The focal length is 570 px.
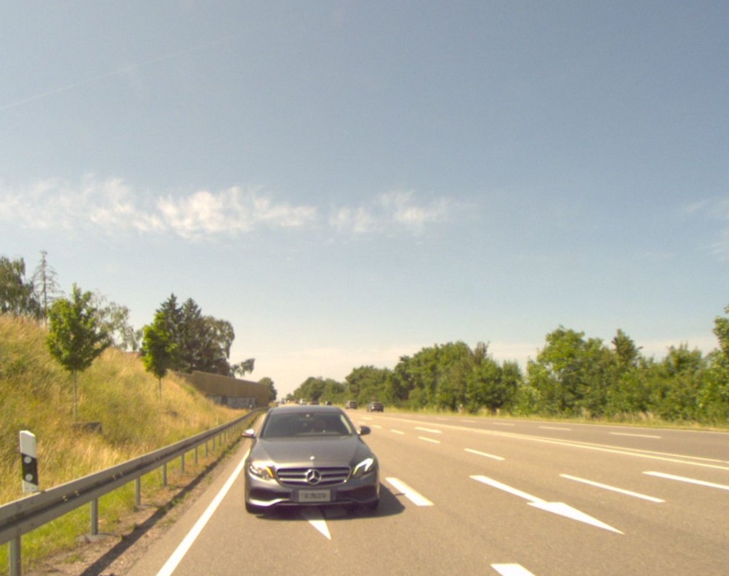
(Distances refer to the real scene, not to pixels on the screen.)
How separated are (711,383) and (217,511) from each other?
31479 mm

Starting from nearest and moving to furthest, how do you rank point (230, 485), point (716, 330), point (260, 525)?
1. point (260, 525)
2. point (230, 485)
3. point (716, 330)

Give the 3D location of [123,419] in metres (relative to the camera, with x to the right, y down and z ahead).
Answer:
(-10.18, 5.38, 22.37)

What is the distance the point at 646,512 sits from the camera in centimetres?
830

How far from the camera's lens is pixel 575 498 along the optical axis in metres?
9.43

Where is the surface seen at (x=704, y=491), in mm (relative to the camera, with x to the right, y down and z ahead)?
(5634, 3492, 10054)

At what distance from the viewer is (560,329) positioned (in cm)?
4607

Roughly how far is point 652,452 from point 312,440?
11438 mm

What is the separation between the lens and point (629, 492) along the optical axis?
394 inches

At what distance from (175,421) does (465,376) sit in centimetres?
4070

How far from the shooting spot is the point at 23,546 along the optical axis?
163 inches

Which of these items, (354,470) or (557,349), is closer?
(354,470)

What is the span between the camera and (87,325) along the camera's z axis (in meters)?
20.1

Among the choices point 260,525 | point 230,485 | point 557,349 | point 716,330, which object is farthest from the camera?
point 557,349

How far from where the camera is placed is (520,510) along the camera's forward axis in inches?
329

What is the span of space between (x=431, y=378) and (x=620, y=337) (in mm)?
33134

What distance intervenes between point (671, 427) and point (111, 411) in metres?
25.0

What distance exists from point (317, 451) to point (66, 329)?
14.8 meters

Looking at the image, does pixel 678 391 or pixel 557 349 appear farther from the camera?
pixel 557 349

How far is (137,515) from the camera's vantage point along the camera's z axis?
766cm

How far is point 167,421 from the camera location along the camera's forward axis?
82.7ft

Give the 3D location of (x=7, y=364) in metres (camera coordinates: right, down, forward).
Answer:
(-12.89, 2.60, 18.96)

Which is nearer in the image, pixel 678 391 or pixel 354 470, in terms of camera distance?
pixel 354 470
